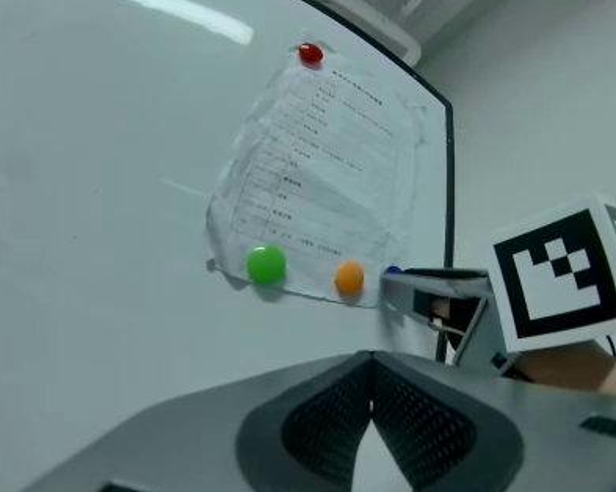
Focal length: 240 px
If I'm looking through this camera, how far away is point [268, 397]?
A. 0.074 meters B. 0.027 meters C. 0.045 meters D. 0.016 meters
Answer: A.
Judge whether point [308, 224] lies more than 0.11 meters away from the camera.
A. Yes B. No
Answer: A.
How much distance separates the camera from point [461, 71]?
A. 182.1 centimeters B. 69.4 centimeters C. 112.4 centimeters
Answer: C.
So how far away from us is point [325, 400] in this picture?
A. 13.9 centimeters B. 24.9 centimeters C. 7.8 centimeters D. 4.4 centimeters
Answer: C.
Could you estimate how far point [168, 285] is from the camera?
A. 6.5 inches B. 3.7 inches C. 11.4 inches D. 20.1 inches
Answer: A.
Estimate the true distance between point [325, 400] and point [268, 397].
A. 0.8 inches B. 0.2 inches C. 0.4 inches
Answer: A.
